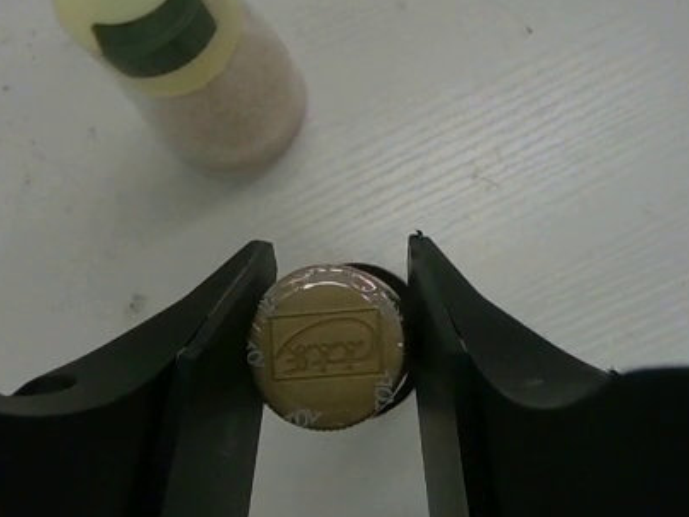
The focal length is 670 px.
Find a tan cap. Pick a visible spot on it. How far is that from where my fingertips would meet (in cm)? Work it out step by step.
Where the fingertips would meet: at (340, 257), depth ≈ 14.9 cm
Tan cap: at (328, 333), depth ≈ 11.1 cm
Forward = object depth - fingertip depth = 11.1 - 14.9 = -3.8 cm
Right of the fingertips ≈ -0.1 cm
Down from the fingertips ≈ 0.8 cm
Distance = √(forward² + right² + down²) = √((-3.8)² + (-0.1)² + 0.8²) = 3.9 cm
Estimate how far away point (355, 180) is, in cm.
27.8
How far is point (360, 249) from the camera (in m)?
0.271
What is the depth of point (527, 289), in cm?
26.0
